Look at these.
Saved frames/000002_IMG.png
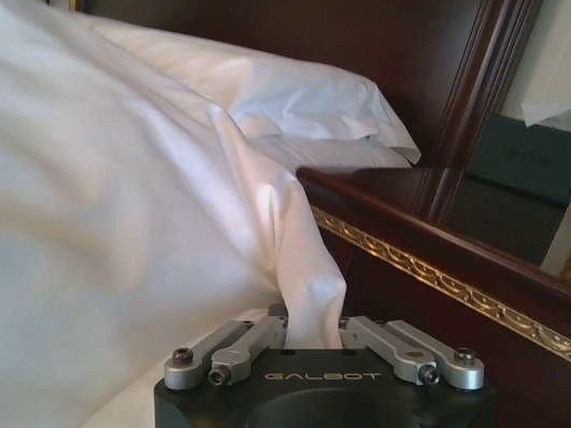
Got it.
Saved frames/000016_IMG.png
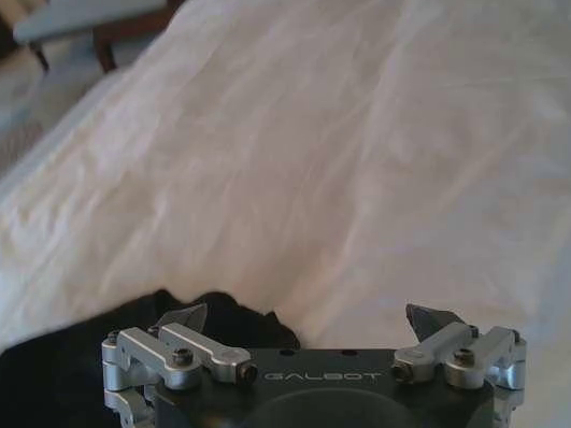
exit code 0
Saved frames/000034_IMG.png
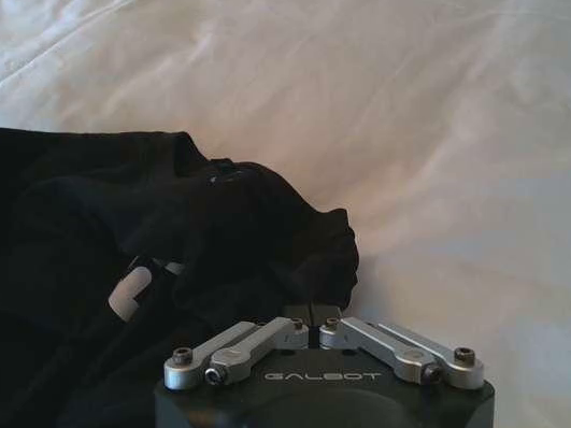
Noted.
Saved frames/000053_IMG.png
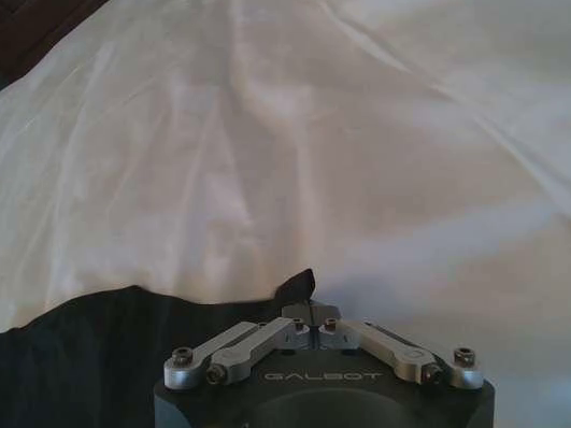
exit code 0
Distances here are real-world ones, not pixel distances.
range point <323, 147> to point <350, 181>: 44 mm
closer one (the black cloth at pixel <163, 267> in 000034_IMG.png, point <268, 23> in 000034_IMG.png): the black cloth at pixel <163, 267> in 000034_IMG.png
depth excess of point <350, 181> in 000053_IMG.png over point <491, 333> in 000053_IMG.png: 97 mm
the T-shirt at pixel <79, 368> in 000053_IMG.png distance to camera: 326 mm
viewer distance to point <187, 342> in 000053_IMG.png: 277 mm
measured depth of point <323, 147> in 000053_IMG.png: 305 mm
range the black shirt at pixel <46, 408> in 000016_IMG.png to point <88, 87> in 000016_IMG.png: 3010 mm
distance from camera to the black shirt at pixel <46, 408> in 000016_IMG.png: 389 mm
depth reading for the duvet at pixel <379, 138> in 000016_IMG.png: 535 mm
